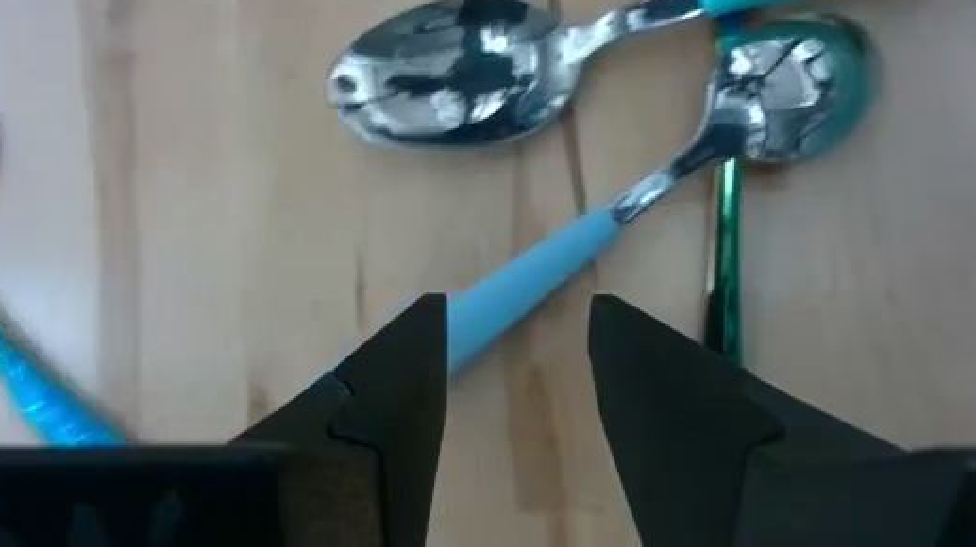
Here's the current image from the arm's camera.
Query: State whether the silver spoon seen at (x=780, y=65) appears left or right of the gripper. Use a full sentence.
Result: Compared with the jaws, the silver spoon seen at (x=780, y=65) is off to the right.
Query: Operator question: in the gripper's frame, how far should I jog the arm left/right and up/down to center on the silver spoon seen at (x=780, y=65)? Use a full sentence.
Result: The alignment correction needed for the silver spoon seen at (x=780, y=65) in the tool frame is 0.058 m to the right and 0.041 m up.
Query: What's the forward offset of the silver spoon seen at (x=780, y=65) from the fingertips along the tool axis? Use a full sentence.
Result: Depth-wise, along the approach, the silver spoon seen at (x=780, y=65) lies in front of the fingers by 0.037 m.
